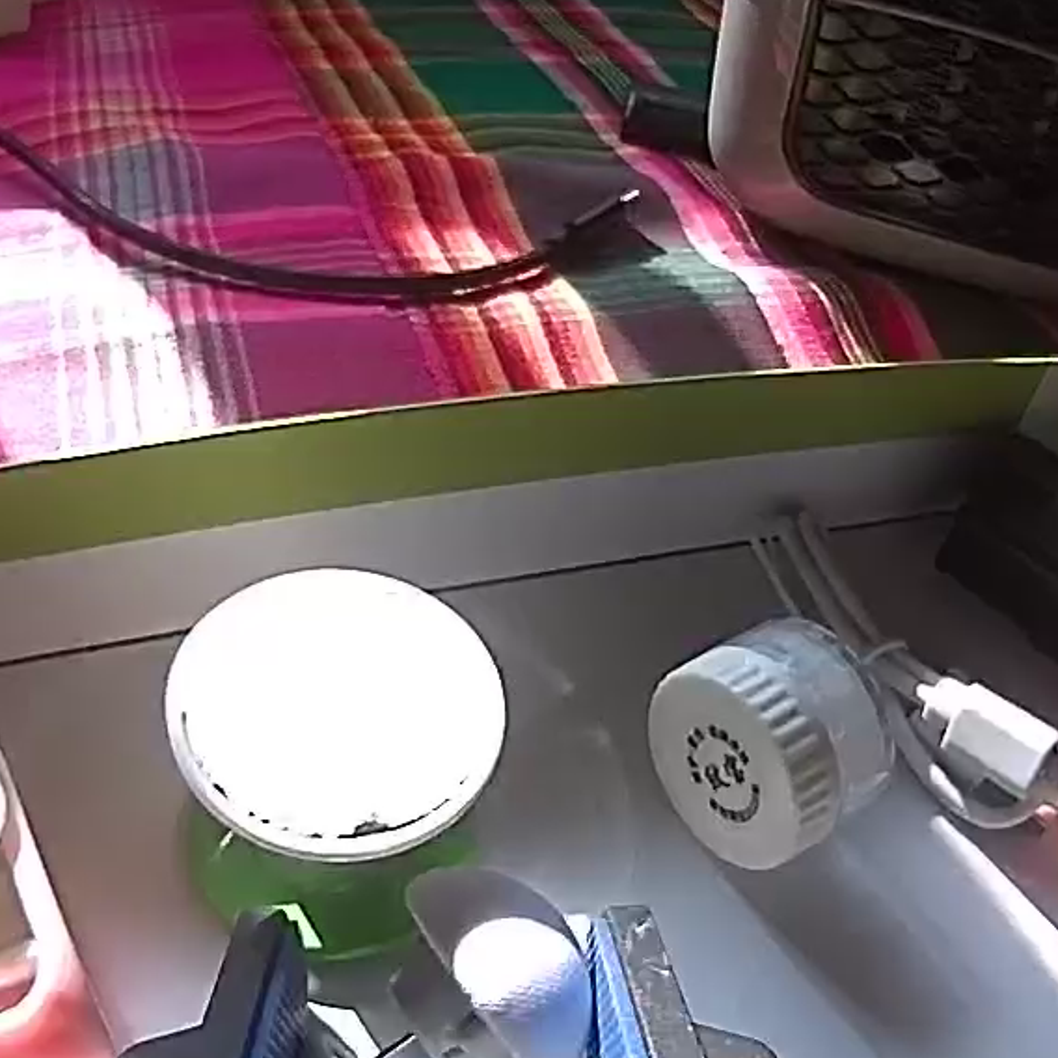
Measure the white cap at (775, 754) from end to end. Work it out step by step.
Real size ≈ 2.6 cm
Opposite edges: (715, 646), (822, 838)
Apparent size = √((822 - 715)² + (838 - 646)²) = 220 px
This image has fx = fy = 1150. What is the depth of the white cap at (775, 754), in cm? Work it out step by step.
Distance from the camera = focal length × real size / apparent size = 1150 × 2.6 / 220 = 13.6 cm
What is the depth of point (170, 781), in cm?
14.2
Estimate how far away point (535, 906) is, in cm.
11.4
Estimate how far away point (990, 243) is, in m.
0.22
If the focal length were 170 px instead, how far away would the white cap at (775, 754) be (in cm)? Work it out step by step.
Distance from the camera = focal length × real size / apparent size = 170 × 2.6 / 220 = 2.0 cm
